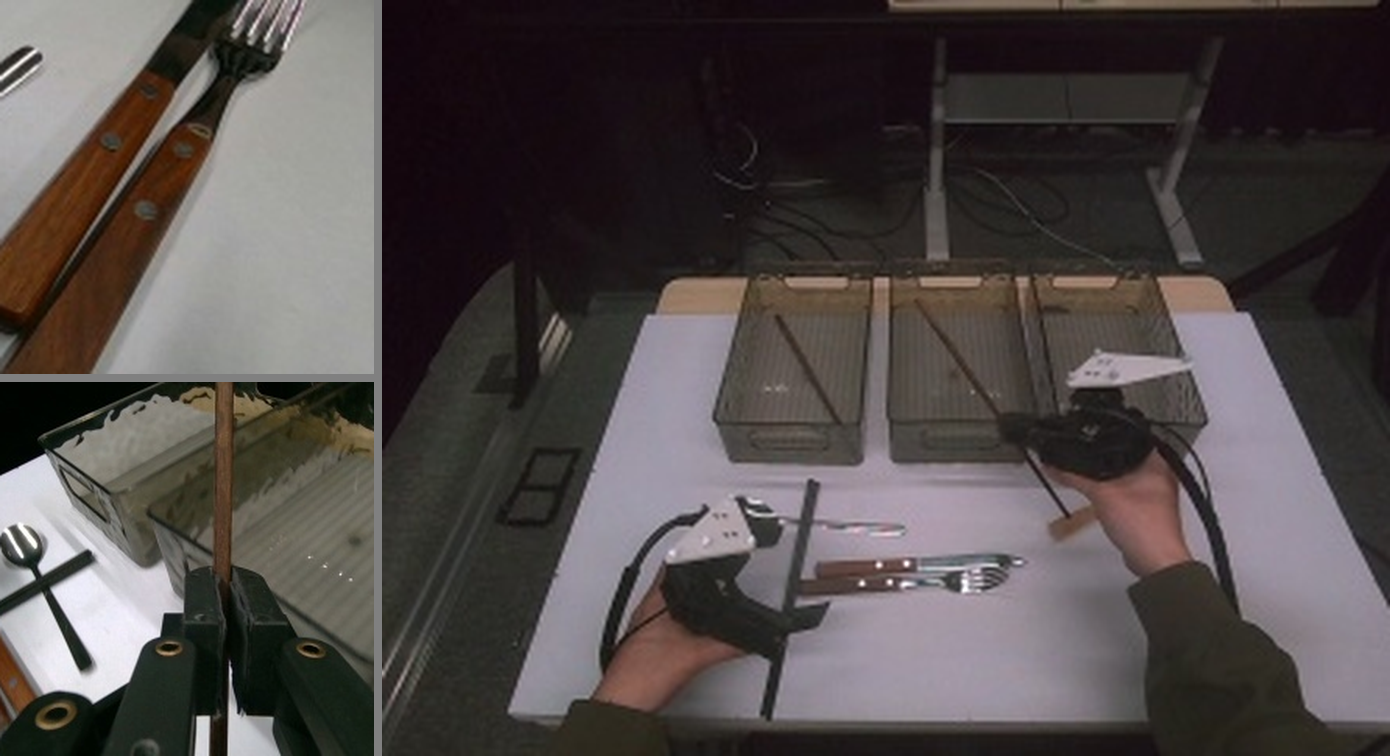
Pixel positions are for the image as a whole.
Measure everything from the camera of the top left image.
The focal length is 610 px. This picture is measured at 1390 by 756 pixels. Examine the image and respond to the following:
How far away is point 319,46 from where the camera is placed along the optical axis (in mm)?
252

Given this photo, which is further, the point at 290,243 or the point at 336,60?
the point at 336,60

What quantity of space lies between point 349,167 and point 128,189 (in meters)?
0.080

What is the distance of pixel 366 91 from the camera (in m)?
0.240

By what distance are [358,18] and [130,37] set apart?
10.4 cm

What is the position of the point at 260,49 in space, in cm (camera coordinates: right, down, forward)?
(2.5, -5.0, 23.5)

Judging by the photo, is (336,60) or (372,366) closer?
(372,366)

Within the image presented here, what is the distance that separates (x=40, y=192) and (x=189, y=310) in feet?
0.166

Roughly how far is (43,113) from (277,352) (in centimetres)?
9.5

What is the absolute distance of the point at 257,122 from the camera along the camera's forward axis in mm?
211

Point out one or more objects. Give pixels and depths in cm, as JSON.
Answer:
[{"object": "fork", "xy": [167, 184], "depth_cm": 16.9}, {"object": "knife", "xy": [110, 156], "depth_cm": 16.9}]

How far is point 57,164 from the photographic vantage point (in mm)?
173

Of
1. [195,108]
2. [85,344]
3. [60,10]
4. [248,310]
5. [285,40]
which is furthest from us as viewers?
[285,40]

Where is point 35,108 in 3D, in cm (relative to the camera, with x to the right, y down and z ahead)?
(-4.7, -2.4, 18.5)

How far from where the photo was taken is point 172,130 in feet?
0.605

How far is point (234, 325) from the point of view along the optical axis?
0.158 m

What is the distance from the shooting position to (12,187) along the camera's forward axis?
0.163 meters

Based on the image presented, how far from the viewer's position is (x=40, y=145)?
17.6cm
